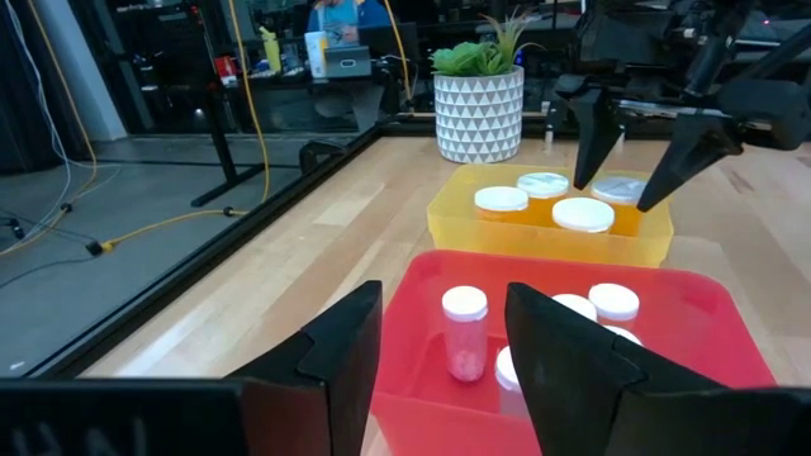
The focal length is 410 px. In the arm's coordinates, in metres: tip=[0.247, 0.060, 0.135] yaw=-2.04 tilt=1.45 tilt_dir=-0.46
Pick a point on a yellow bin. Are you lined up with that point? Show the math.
Yellow bin: pixel (460, 232)
Going straight down, the gripper lands: below the picture
Offset right in the picture ≈ 0.024 m
Offset up in the picture ≈ 0.211 m
Picture right, in the arm's axes = (cos(yaw), sin(yaw)) = (cos(-2.04), sin(-2.04)) = (-0.452, -0.892)
Picture up, in the arm's axes = (-sin(yaw), cos(yaw)) = (0.892, -0.452)
Move = offset right * picture right + offset up * picture up = 0.024 * (-0.452, -0.892) + 0.211 * (0.892, -0.452) = (0.177, -0.117) m
Target = tip + move = (0.247, 0.060) + (0.177, -0.117) = (0.424, -0.057) m
Distance to move = sqrt(0.177^2 + (-0.117)^2) = 0.212 m
Lined up (within 0.02 m)? 0.212 >= 0.02, so no
